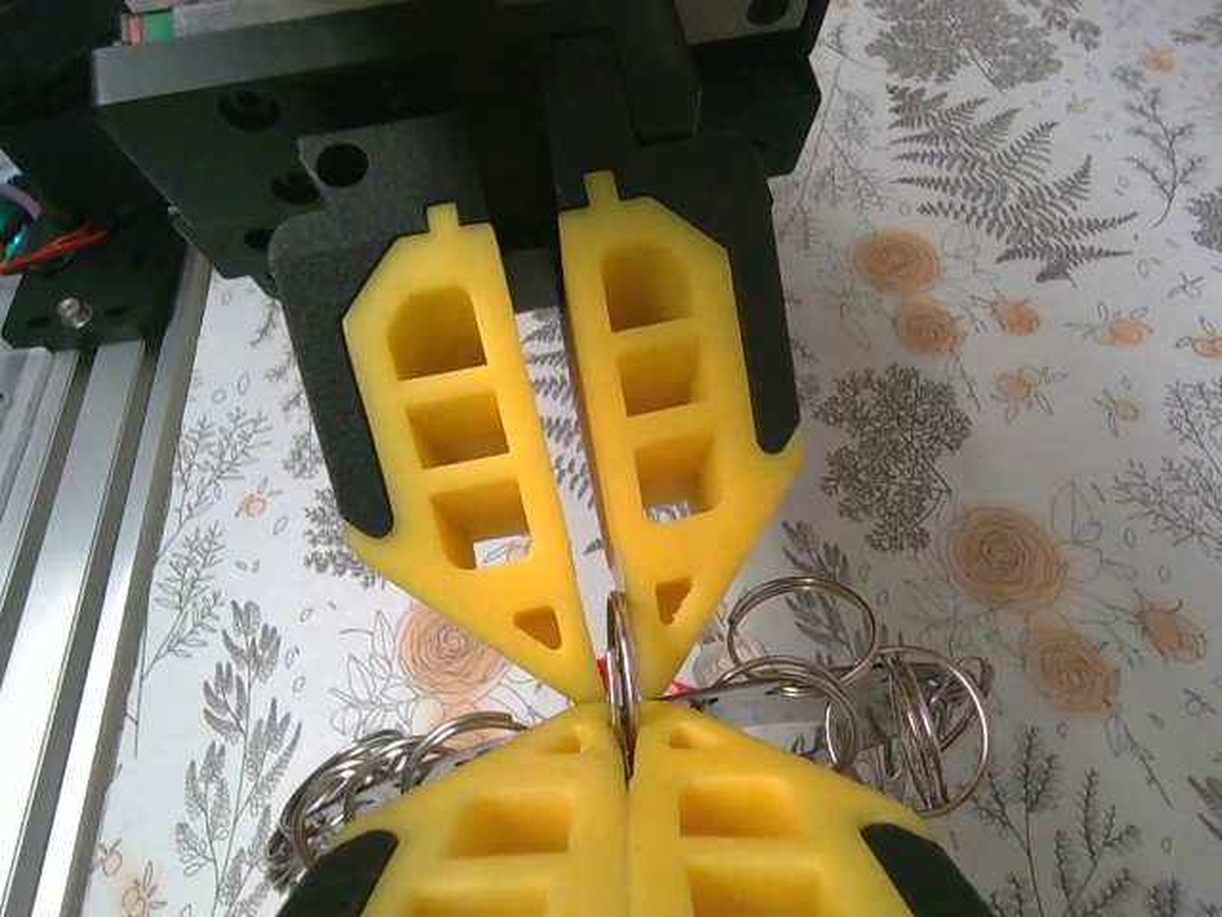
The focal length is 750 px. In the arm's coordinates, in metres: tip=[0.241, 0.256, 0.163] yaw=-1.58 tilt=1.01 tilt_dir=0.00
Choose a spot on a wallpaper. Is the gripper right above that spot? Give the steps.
Wallpaper: at (999, 209)
Spot straight below the gripper: (633, 852)
Error right in the image: about 0.185 m
Error up in the image: about 0.269 m
Image right, in the arm's axes = (cos(yaw), sin(yaw)) = (cos(-1.58), sin(-1.58)) = (-0.009, -1.000)
Image up, in the arm's axes = (-sin(yaw), cos(yaw)) = (1.000, -0.009)
Move = error right * image right + error up * image up = 0.185 * (-0.009, -1.000) + 0.269 * (1.000, -0.009) = (0.267, -0.187) m
Goal = tip + move = (0.241, 0.256) + (0.267, -0.187) = (0.508, 0.069) m
Distance to move = sqrt(0.267^2 + (-0.187)^2) = 0.326 m
Lined up (within 0.02 m)? 0.326 >= 0.02, so no
